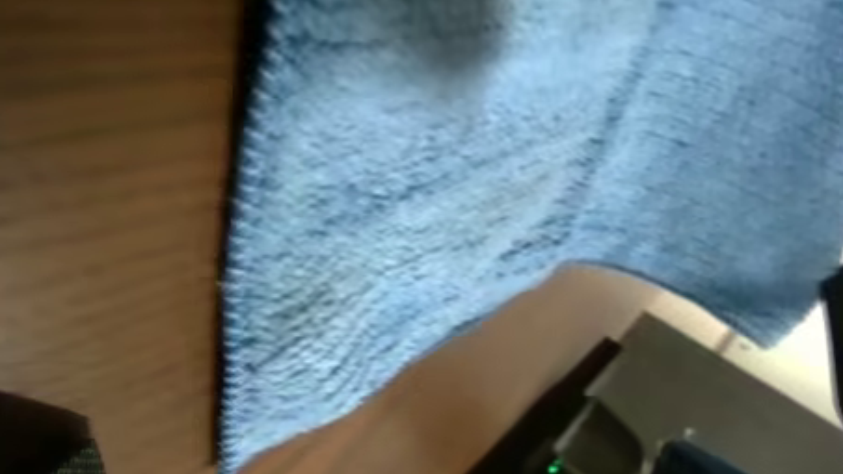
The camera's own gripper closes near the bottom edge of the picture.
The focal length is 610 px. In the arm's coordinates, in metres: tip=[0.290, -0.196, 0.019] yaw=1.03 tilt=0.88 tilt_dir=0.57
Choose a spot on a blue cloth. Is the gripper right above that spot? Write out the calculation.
Blue cloth: pixel (559, 90)
Where the gripper would land: (235, 354)
Error right in the image ≈ 0.105 m
Error up in the image ≈ 0.010 m
Image right, in the arm's axes = (cos(yaw), sin(yaw)) = (cos(1.03), sin(1.03)) = (0.515, 0.857)
Image up, in the arm's axes = (-sin(yaw), cos(yaw)) = (-0.857, 0.515)
Move = error right * image right + error up * image up = 0.105 * (0.515, 0.857) + 0.010 * (-0.857, 0.515) = (0.046, 0.095) m
Target = tip + move = (0.290, -0.196) + (0.046, 0.095) = (0.336, -0.101) m
Length of the move = sqrt(0.046^2 + 0.095^2) = 0.106 m
Lined up (within 0.02 m)? 0.106 >= 0.02, so no
